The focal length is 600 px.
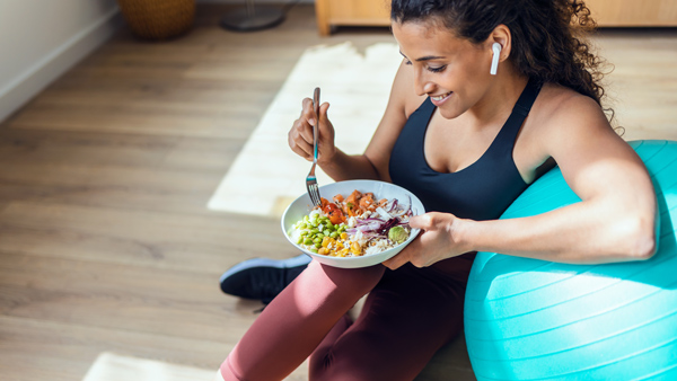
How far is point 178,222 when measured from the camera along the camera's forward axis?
2.25 meters

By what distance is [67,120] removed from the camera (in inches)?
116

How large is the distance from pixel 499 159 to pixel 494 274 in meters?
0.25

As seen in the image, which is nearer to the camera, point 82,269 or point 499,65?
point 499,65

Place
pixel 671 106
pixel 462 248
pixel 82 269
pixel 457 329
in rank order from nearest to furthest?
pixel 462 248
pixel 457 329
pixel 82 269
pixel 671 106

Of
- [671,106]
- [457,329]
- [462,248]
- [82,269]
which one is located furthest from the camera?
[671,106]

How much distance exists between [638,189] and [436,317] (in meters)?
0.59

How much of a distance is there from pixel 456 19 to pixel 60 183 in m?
1.98

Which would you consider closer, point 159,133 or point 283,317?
point 283,317

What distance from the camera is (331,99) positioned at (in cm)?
290

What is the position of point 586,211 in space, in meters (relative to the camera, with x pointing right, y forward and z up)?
(0.43, 1.05, -0.04)

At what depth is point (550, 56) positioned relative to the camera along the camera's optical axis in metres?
1.22

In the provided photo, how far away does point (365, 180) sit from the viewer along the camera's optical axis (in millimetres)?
1474

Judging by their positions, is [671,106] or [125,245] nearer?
[125,245]

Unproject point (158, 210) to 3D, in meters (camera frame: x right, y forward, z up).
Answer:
(-0.69, 2.32, -0.08)

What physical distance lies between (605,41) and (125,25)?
114 inches

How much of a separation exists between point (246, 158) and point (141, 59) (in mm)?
1326

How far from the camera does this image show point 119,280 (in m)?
2.01

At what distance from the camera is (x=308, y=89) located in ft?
9.91

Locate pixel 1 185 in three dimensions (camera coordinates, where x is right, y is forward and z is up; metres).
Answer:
(-1.40, 2.52, 0.02)

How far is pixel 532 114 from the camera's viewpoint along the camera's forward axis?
127cm

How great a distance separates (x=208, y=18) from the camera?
13.0ft

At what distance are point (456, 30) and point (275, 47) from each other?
248 centimetres
